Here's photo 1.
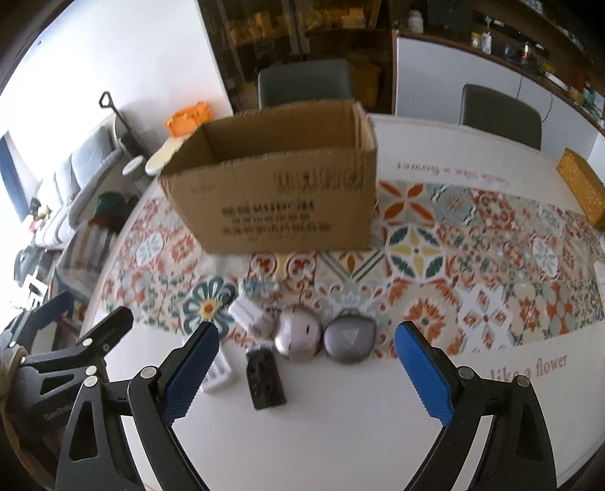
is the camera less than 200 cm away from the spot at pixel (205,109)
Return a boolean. True
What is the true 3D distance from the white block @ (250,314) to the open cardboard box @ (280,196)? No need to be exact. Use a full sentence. The 3D distance between the white block @ (250,314) and the open cardboard box @ (280,196) comes to 12 cm.
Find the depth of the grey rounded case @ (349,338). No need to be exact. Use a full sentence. The grey rounded case @ (349,338) lies at roughly 22 cm from the camera.
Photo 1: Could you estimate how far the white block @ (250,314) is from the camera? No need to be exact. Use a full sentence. The camera sees the white block @ (250,314) at a depth of 23 cm.
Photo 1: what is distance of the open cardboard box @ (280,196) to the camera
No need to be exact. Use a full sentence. Measured from the camera, the open cardboard box @ (280,196) is 22 cm away.
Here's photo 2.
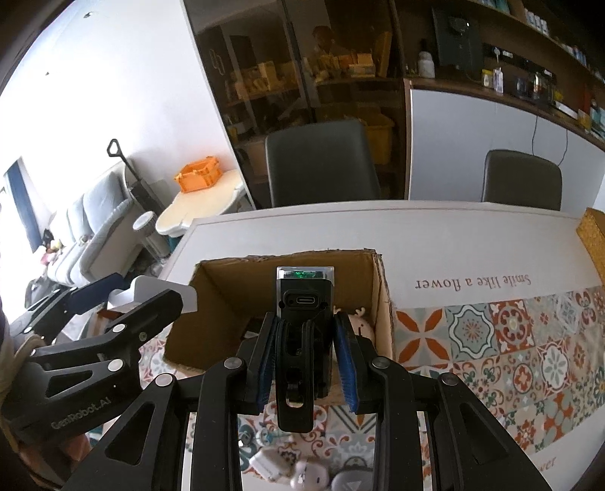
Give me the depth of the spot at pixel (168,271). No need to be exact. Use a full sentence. Looking through the camera, the spot at pixel (168,271) is about 53 cm away.
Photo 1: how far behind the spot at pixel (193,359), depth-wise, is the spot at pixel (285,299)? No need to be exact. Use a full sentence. The distance from the camera to the spot at pixel (285,299) minus the distance to the spot at pixel (193,359) comes out to 20 cm.
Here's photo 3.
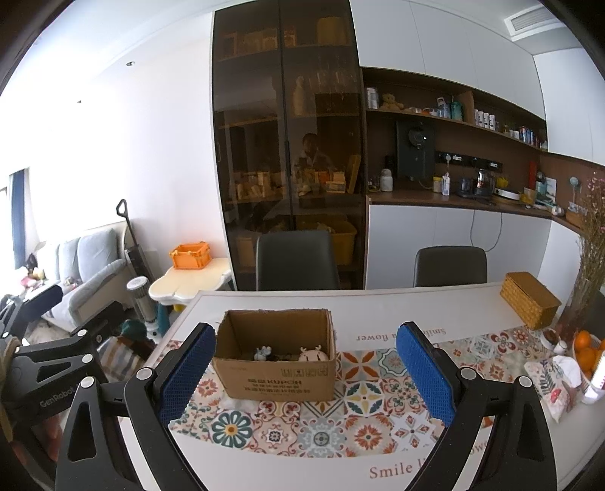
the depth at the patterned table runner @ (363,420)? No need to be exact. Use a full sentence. The patterned table runner @ (363,420) appears at a camera distance of 38 cm.
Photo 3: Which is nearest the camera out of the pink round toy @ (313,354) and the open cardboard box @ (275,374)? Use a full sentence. In the depth comparison of the pink round toy @ (313,354) and the open cardboard box @ (275,374), the closer one is the open cardboard box.
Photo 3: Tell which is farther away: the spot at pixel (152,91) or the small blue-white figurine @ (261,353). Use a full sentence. From the camera's viewpoint, the farther of the spot at pixel (152,91) and the small blue-white figurine @ (261,353) is the spot at pixel (152,91).
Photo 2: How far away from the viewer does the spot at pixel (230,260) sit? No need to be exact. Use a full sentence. The spot at pixel (230,260) sits 28 cm from the camera.
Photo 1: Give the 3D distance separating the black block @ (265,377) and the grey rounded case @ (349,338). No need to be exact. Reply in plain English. Straight-line distance, the black block @ (265,377) to the grey rounded case @ (349,338): 9 cm.
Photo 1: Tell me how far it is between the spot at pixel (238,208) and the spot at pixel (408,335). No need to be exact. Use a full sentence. The 3D distance between the spot at pixel (238,208) and the spot at pixel (408,335) comes to 21 cm.
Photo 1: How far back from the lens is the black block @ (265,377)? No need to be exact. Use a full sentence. Seen from the camera, the black block @ (265,377) lies at a depth of 21 cm.
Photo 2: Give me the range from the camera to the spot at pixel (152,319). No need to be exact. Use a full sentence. Relative to the camera, the spot at pixel (152,319) sits at a depth of 10 cm.
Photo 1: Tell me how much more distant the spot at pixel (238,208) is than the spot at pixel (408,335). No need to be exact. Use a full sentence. The extra depth of the spot at pixel (238,208) over the spot at pixel (408,335) is 14 cm.
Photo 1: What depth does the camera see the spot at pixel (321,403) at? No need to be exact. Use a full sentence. The camera depth at the spot at pixel (321,403) is 21 cm.
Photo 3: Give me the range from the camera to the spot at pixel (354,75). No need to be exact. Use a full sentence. The z-distance from the camera to the spot at pixel (354,75) is 96 cm.
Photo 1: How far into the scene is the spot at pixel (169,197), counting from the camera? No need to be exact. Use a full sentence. The spot at pixel (169,197) lies at roughly 23 cm from the camera.
